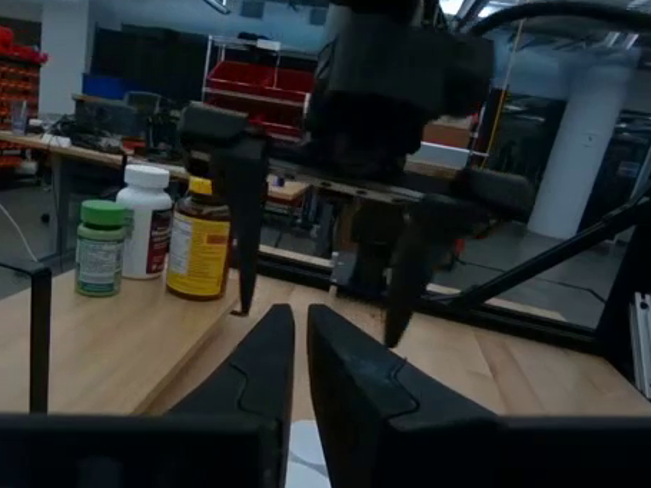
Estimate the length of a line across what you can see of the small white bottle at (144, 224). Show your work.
True size ≈ 13.3 cm
Edge pixels: (144, 165), (144, 278)
Size in pixels = 278 − 165 = 113 px
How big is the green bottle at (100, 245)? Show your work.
True size ≈ 9.9 cm
Edge pixels: (93, 295), (107, 201)
Size in pixels = √((107 − 93)² + (295 − 201)²) = 95 px
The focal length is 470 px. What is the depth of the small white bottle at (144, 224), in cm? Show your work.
Distance = focal length × true size ÷ size in pixels = 470 × 13.3 ÷ 113 = 55.3 cm
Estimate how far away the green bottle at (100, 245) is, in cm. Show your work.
Distance = focal length × true size ÷ size in pixels = 470 × 9.9 ÷ 95 = 49.0 cm
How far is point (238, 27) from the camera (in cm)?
455.3
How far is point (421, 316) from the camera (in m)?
0.730
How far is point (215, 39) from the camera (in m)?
4.471
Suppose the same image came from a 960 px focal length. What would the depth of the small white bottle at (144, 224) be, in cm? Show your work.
Distance = focal length × true size ÷ size in pixels = 960 × 13.3 ÷ 113 = 113.0 cm
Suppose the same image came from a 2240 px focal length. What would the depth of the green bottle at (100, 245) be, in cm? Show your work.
Distance = focal length × true size ÷ size in pixels = 2240 × 9.9 ÷ 95 = 233.4 cm
